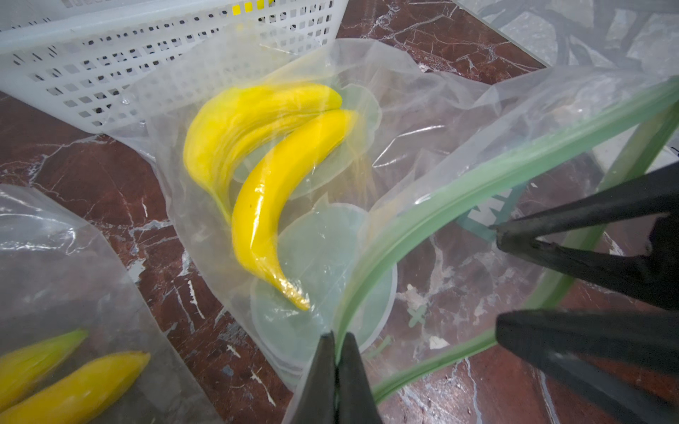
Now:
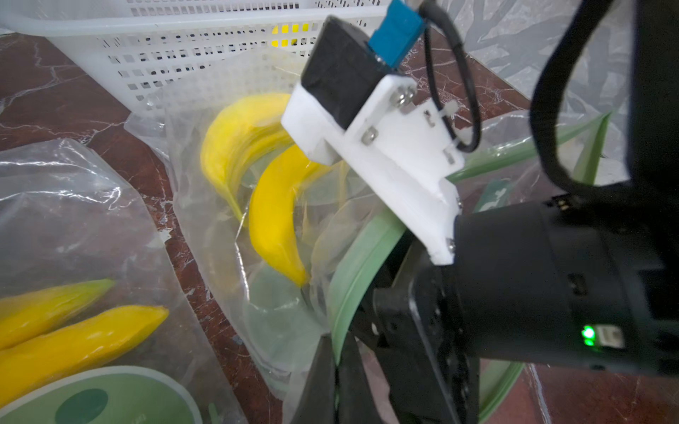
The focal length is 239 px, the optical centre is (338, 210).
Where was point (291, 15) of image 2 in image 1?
out of view
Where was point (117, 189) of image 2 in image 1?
[70, 230]
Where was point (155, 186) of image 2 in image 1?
[121, 212]
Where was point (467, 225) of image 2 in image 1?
moved
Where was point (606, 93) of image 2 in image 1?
[613, 35]
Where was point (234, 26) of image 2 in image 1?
[172, 17]
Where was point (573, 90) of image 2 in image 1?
[576, 35]
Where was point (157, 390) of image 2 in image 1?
out of view
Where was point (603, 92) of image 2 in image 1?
[610, 34]
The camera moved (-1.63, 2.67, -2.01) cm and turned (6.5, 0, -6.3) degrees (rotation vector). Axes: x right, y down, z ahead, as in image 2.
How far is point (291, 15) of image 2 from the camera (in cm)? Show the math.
Same point in image 1: out of view, so can't triangulate
Estimated depth ~ 21.5 cm
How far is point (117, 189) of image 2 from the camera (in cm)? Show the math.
Same point in image 1: (70, 230)
Lens distortion: small
With the camera's turn undone = (70, 230) rotated by (-6.5, 0, 6.3) degrees = (66, 228)
Disparity in x = 66 - 117 = -51 px
Pixels from centre = 66 - 338 = -272 px
Depth = (focal length * move right - pixels from centre * move ahead) / disparity = (239 * (-1.63) - (-272) * (-2.01)) / (-51) = (-389.57 - 546.72) / (-51) = -936.29 / (-51) = 18.4 cm
